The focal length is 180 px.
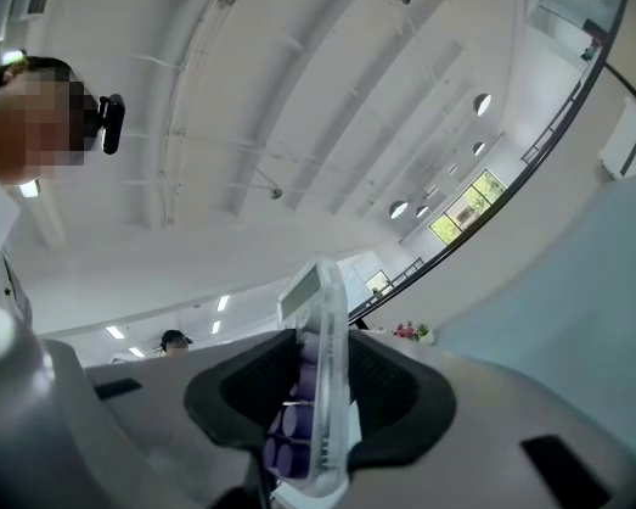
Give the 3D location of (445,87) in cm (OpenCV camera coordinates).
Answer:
(291.7, -374.4, 263.4)

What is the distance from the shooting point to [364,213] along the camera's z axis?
5660 millimetres

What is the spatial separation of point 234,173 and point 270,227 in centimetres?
125.0

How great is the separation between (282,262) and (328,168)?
2.14m

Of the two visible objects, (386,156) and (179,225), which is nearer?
(179,225)

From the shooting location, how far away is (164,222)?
211.9 cm

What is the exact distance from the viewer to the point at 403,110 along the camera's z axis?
3.10 m

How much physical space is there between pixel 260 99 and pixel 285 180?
1565 millimetres

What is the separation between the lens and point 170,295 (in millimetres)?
1855

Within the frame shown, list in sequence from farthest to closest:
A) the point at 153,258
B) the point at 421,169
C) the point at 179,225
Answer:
the point at 421,169, the point at 179,225, the point at 153,258

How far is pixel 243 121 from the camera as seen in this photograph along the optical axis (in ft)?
6.33

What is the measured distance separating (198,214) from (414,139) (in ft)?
17.08

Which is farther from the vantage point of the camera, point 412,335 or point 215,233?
point 215,233

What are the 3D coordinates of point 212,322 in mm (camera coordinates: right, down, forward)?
(-3297, 2158, 5222)

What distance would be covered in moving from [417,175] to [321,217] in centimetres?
366.6

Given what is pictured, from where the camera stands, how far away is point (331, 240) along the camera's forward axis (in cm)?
437.3

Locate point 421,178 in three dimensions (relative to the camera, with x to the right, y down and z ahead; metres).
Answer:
(3.565, -2.565, 5.438)

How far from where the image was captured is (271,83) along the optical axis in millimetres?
1688

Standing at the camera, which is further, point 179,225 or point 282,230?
point 282,230

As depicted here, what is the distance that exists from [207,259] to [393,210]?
12.144ft

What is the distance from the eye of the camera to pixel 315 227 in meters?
4.29

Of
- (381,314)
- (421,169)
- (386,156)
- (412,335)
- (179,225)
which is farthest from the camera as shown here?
(421,169)

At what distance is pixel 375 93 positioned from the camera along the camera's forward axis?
249.0 centimetres
